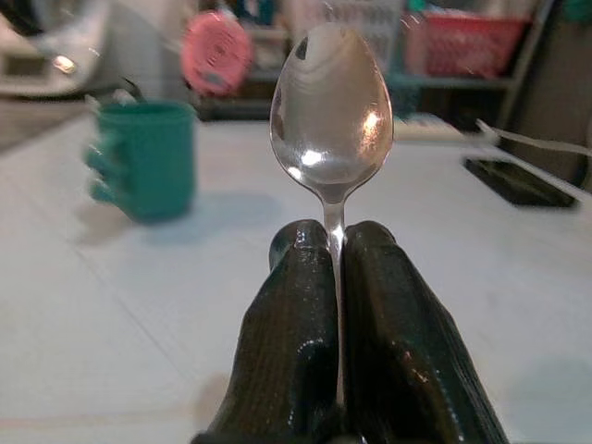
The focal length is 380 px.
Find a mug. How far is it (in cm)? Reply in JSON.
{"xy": [149, 157], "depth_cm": 29.5}
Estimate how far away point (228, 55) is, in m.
0.733
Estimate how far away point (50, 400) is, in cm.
18.0
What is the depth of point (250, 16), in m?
0.909
